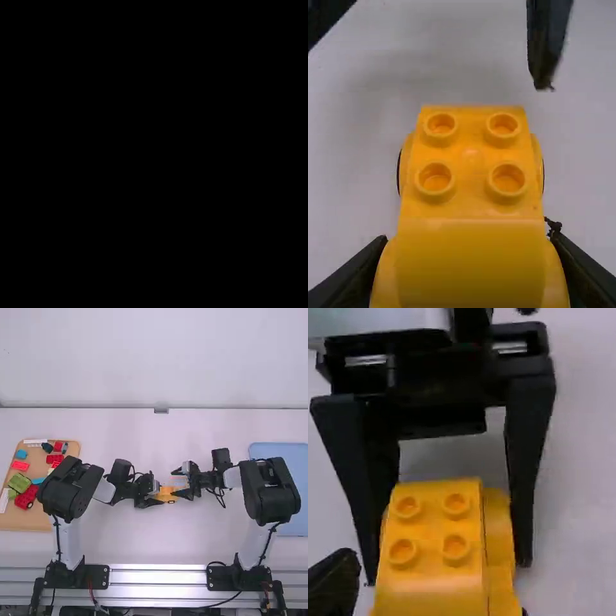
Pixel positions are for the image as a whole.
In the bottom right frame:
Question: How far apart sideways are the gripper tips and the four-stud block at (438, 532), and in what direction, in millimeters? No need to be exact. Just the number. Count right as positive.
Answer: -21

Question: What's the approach-axis offset to the four-stud block at (438, 532) from the fingertips, in millimeters? No need to be exact. Just the number.
Answer: 22

